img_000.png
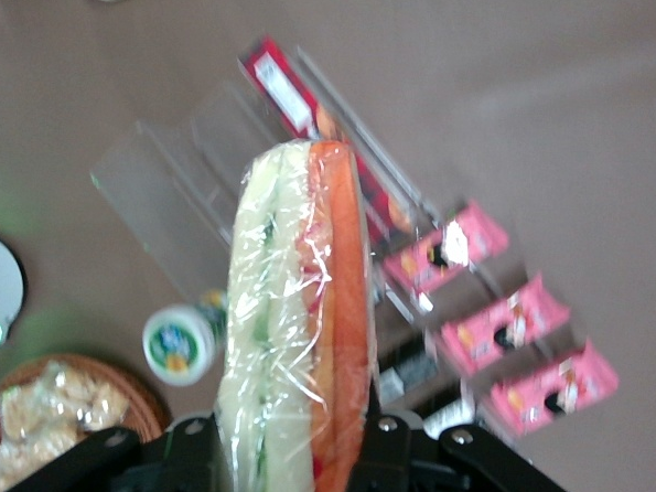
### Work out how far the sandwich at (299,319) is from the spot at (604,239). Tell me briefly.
roughly 0.485 m

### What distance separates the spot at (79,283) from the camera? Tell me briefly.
Around 0.620 m.

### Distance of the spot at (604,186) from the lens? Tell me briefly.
About 0.470 m from the camera.

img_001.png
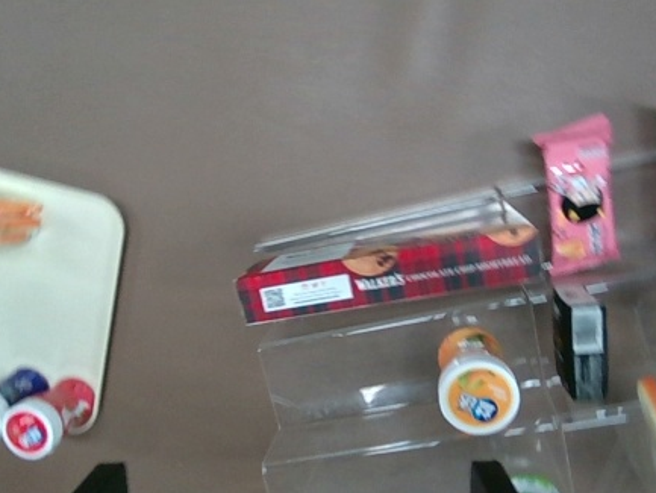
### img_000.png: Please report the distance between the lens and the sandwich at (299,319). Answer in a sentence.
The depth is 0.118 m.

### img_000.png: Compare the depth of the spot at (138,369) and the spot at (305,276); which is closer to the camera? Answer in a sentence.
The spot at (305,276) is closest.

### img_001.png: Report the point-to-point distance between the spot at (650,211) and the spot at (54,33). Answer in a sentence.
I get 0.592 m.

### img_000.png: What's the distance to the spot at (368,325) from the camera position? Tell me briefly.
Somewhere near 0.126 m.

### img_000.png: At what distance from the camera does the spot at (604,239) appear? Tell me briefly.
0.477 m or so.

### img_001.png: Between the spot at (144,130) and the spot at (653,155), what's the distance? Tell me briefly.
About 0.478 m apart.

